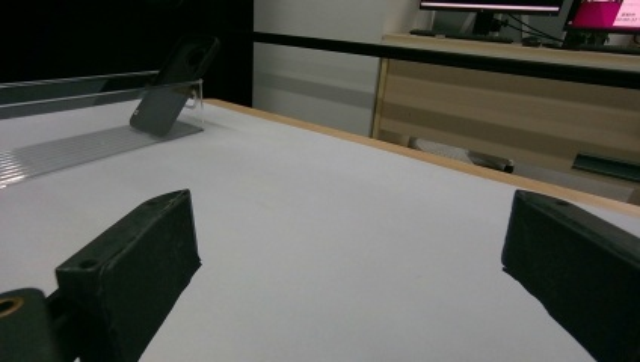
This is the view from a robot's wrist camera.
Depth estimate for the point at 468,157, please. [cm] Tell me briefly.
In camera coordinates, the point at 468,157 has a depth of 187.0 cm.
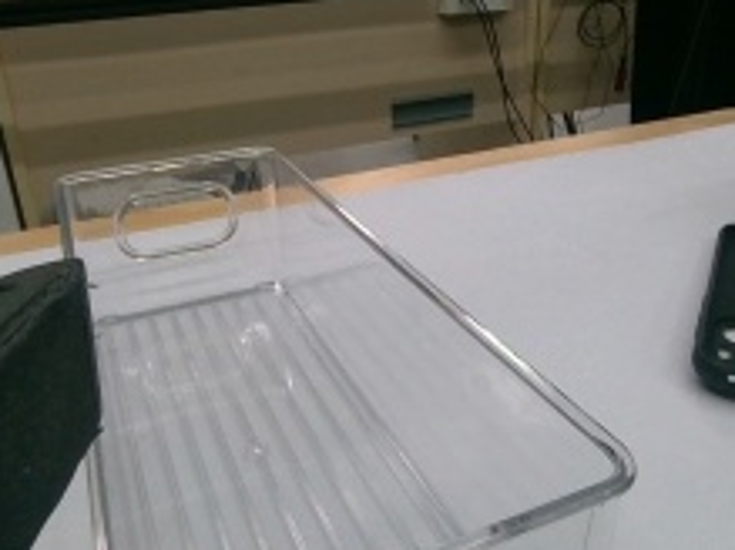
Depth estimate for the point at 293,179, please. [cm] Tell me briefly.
In camera coordinates, the point at 293,179 has a depth of 31.2 cm.
